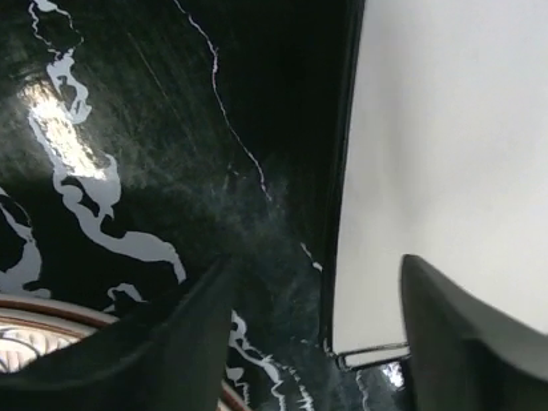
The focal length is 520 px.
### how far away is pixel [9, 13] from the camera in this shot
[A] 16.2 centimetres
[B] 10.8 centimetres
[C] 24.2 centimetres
A

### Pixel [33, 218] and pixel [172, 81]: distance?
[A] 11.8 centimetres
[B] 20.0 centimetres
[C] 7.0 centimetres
C

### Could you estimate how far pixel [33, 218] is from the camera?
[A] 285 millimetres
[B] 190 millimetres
B

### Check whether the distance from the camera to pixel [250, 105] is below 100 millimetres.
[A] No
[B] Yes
A

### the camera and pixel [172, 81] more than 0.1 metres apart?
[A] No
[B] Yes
B

